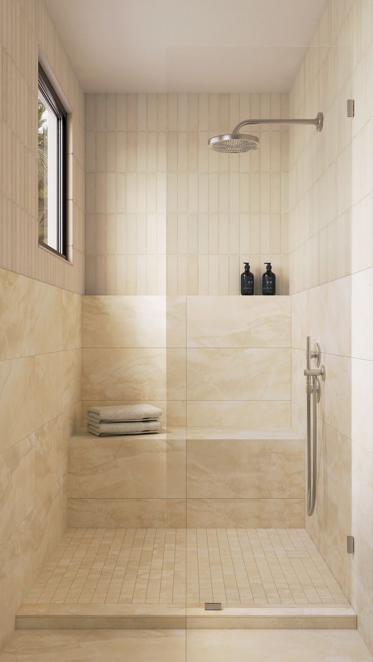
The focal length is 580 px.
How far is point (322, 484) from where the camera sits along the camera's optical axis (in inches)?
85.4

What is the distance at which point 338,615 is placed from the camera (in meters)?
2.20

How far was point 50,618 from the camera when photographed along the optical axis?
230 centimetres

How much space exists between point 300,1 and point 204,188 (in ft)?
4.27

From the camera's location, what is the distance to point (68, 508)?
131 inches

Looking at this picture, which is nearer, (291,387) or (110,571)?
(291,387)

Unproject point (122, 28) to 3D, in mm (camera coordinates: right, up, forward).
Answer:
(-340, 1608, 3070)

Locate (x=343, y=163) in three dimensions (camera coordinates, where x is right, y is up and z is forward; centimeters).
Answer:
(57, 61, 211)

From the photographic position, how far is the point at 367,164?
2.07m

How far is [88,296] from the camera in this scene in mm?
3793

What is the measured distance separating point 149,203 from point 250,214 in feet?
6.01

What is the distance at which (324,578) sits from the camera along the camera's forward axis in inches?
86.9

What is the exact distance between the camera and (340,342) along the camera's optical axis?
7.04 feet

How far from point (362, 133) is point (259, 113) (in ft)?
1.26

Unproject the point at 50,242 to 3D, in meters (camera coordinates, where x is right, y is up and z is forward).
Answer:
(-0.76, 0.50, 3.25)

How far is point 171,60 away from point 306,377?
4.23 ft

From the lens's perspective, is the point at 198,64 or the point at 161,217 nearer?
the point at 198,64

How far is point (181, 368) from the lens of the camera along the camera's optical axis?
7.08ft

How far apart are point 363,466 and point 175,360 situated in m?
0.78

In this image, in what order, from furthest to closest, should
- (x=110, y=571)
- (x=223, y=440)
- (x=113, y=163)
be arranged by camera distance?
(x=113, y=163), (x=110, y=571), (x=223, y=440)

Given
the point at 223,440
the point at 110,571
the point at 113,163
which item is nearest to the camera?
the point at 223,440

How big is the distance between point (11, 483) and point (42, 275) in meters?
1.01

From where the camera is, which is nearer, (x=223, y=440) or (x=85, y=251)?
(x=223, y=440)
